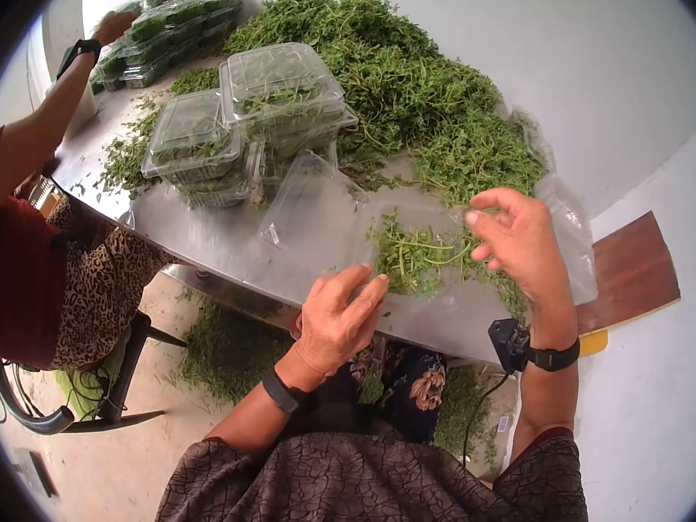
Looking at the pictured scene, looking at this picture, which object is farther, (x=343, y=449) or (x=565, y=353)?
(x=343, y=449)

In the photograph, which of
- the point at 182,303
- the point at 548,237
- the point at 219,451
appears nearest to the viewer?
the point at 548,237

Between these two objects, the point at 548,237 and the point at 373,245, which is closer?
the point at 548,237

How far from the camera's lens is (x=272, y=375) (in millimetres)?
288

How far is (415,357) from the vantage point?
0.476 meters

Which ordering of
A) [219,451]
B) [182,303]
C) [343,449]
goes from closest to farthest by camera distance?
[219,451] < [343,449] < [182,303]

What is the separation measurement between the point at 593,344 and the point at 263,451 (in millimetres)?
1013

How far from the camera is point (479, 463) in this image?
793 millimetres

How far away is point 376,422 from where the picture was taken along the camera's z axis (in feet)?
1.315

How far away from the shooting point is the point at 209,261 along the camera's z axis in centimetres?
29.2

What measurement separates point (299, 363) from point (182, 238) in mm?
212

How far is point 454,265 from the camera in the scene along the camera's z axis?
36.0 centimetres

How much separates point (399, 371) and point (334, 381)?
0.141 metres

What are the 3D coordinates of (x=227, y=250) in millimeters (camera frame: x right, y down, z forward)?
(-148, -12, 304)

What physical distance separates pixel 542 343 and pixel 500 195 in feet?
0.485

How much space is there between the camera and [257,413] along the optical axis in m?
0.261

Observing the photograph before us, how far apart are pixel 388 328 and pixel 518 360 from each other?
0.154m

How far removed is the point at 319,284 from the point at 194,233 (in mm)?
177

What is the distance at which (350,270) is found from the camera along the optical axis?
0.261 meters

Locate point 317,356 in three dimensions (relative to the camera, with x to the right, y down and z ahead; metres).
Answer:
(-0.035, 0.106, 0.283)

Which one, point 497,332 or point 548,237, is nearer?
point 548,237

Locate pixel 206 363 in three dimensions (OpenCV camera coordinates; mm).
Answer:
(-509, 362, 808)

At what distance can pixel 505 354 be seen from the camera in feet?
0.764
